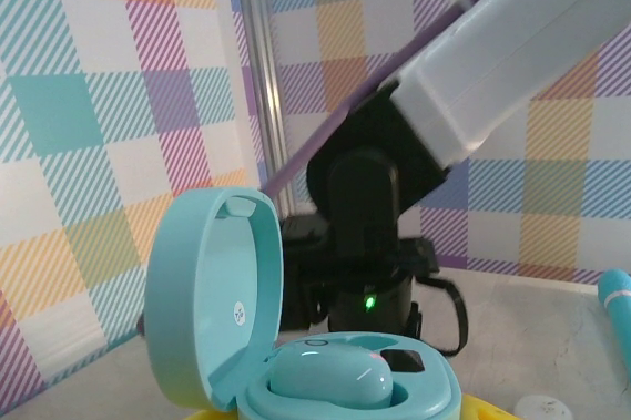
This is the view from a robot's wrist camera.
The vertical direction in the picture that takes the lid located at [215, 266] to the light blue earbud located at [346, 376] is down.
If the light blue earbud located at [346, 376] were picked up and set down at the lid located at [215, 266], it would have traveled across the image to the left.
